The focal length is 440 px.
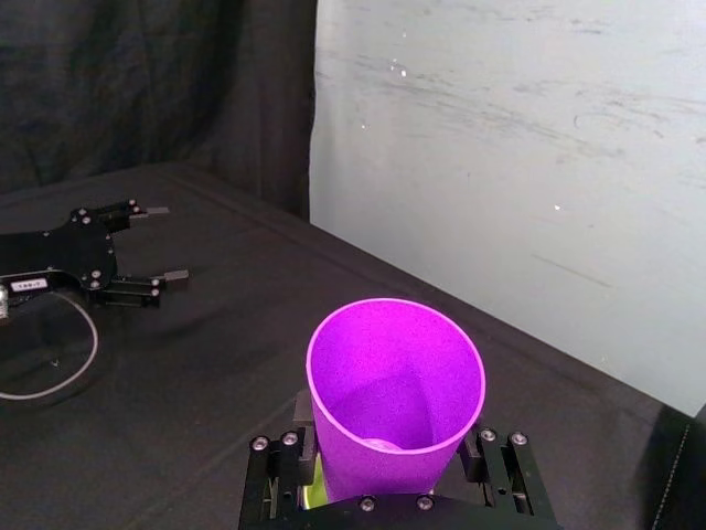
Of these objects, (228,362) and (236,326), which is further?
(236,326)

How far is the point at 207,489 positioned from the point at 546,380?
309 millimetres

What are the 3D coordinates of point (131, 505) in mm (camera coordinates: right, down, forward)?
(-151, 156, 288)

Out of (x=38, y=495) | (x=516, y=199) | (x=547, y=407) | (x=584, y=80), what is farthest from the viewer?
(x=516, y=199)

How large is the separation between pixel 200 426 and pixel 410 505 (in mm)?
272

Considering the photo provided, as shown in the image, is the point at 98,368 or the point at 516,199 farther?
the point at 516,199

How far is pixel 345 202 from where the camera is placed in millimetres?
967

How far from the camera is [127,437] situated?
1.080 feet

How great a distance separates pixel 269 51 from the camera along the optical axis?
2.529 ft

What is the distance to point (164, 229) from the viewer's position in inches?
23.70

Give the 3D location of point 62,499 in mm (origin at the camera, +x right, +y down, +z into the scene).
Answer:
(-197, 152, 288)

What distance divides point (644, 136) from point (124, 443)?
0.656 m

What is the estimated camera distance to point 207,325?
0.444 metres

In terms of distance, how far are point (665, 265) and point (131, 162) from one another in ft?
2.821

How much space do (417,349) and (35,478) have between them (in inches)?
11.75

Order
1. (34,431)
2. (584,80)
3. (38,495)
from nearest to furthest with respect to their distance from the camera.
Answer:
(38,495) → (34,431) → (584,80)

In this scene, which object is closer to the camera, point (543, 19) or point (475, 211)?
point (543, 19)

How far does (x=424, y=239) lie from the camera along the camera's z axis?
33.58 inches

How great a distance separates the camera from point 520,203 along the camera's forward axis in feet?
2.265

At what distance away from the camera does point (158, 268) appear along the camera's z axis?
52.1 centimetres

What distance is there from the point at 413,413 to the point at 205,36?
0.769 metres

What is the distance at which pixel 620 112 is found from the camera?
1.816 ft

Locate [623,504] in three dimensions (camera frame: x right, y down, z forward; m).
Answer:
(0.195, 0.170, 0.314)
